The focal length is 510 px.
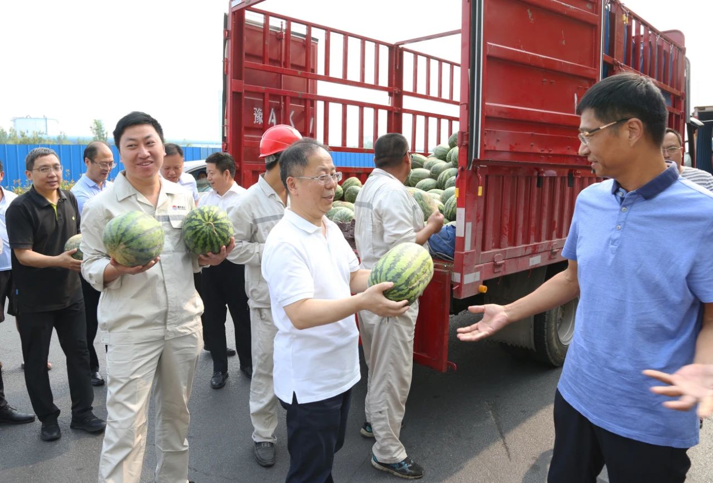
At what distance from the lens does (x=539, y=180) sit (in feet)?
14.6

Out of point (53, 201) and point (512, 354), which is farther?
point (512, 354)

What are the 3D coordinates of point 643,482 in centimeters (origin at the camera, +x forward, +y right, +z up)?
(191, 108, -90)

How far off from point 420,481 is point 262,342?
1.46 m

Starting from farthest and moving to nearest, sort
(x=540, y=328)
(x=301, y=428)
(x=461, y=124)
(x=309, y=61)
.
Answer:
(x=309, y=61) → (x=540, y=328) → (x=461, y=124) → (x=301, y=428)

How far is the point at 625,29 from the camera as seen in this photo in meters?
5.29

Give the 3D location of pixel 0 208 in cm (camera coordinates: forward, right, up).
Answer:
(498, -348, 32)

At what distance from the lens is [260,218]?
13.1 ft

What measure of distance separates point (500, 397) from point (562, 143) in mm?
2391

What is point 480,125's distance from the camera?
3.61 meters

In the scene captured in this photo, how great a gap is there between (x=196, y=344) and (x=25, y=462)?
187 centimetres

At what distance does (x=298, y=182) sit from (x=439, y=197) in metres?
3.33

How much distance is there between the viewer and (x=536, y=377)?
5.21 metres

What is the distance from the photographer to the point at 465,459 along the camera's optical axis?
3.73m

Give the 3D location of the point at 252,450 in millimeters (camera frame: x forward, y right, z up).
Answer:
(3877, -793, -1589)

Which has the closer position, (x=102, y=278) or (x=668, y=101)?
(x=102, y=278)

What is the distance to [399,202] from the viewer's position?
3.52 m

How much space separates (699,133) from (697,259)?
9321mm

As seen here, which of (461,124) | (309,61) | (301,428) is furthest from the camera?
(309,61)

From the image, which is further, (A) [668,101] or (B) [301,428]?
(A) [668,101]

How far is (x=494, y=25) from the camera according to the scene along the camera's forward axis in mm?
3758

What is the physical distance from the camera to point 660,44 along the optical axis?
6184 millimetres

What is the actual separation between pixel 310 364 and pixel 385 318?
1183mm
